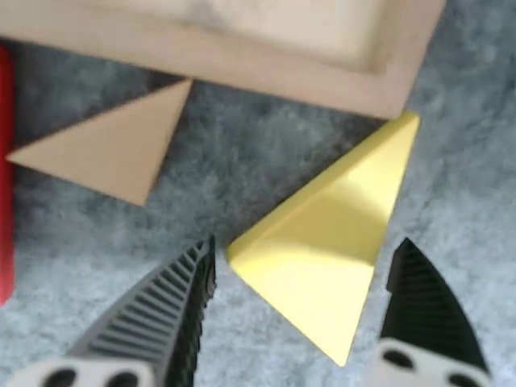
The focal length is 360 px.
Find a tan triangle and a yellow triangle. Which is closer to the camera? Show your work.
Tan triangle: at (106, 148), depth: about 9.6 cm
Yellow triangle: at (322, 241), depth: about 12.4 cm
Depths: 9.6 < 12.4
Answer: tan triangle
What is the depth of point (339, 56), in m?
0.10
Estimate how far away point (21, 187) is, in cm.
10.6
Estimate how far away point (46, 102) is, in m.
0.10
